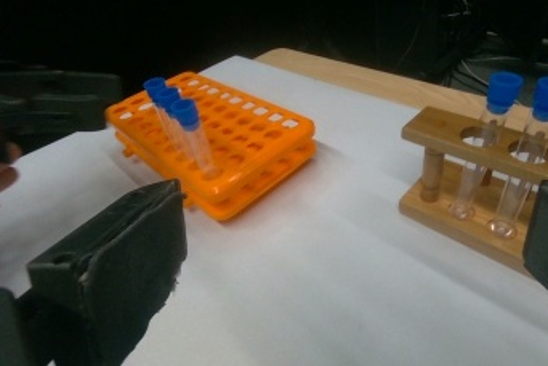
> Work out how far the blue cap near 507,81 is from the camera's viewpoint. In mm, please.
188mm.
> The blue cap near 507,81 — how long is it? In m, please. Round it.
0.02m.
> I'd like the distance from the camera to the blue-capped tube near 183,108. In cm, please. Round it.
24cm.
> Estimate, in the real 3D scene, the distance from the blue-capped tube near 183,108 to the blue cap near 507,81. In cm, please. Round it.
20cm.
